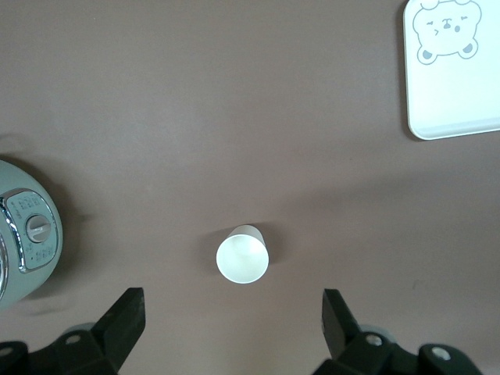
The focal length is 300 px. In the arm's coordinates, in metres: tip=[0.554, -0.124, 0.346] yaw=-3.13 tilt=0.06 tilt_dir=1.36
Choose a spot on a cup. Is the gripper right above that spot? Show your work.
Cup: pixel (242, 254)
Spot straight below the gripper: (249, 198)
Gap right in the picture ~ -0.010 m
Gap up in the picture ~ -0.072 m
Picture right, in the arm's axes = (cos(yaw), sin(yaw)) = (cos(-3.13), sin(-3.13)) = (-1.000, -0.012)
Picture up, in the arm's axes = (-sin(yaw), cos(yaw)) = (0.012, -1.000)
Move = gap right * picture right + gap up * picture up = -0.010 * (-1.000, -0.012) + (-0.072) * (0.012, -1.000) = (0.009, 0.072) m
Goal = tip + move = (0.554, -0.124) + (0.009, 0.072) = (0.563, -0.052) m
Length of the move = sqrt(0.009**2 + 0.072**2) = 0.073 m
Lined up (within 0.02 m)? 0.073 >= 0.02, so no
